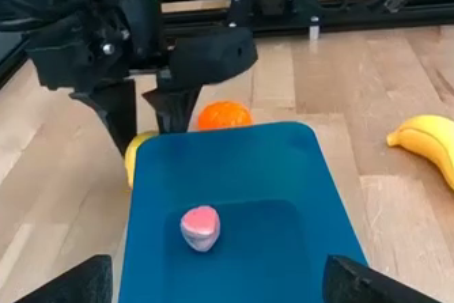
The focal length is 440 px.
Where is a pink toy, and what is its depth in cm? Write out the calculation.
Pixel: (201, 227)
Edge pixels: (199, 207), (199, 252)
Span in pixels = 252 - 207 = 45 px
True span ≈ 3.2 cm
Distance = focal length · true span / span in pixels = 440 · 3.2 / 45 = 31.3 cm
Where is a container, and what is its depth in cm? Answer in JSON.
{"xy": [231, 290], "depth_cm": 29.5}
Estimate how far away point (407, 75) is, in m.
0.481
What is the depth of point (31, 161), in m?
0.452
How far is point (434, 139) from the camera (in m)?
0.351
